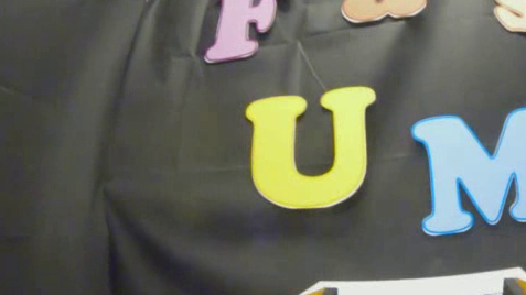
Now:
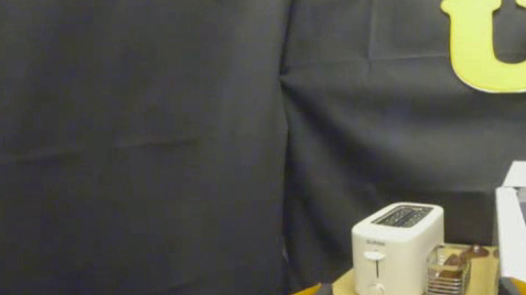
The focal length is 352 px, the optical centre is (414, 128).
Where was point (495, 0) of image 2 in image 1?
[300, 104]
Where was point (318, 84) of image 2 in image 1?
[133, 194]
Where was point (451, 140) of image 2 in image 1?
[255, 257]
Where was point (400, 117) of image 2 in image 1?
[204, 231]
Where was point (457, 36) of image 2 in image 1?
[258, 147]
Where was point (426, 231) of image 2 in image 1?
out of view
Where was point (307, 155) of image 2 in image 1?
[128, 265]
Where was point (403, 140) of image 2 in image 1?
[208, 256]
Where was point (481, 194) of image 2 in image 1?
out of view
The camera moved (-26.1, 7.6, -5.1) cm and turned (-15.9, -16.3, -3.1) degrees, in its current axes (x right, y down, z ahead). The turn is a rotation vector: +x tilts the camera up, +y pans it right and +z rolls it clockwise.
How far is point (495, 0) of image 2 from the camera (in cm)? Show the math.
Match in image 1: (300, 104)
Lens distortion: too large to triangulate
Depth by eye ≈ 92.5 cm
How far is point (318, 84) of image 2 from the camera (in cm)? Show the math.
Match in image 1: (133, 194)
Lens distortion: too large to triangulate
Depth by eye ≈ 98.1 cm
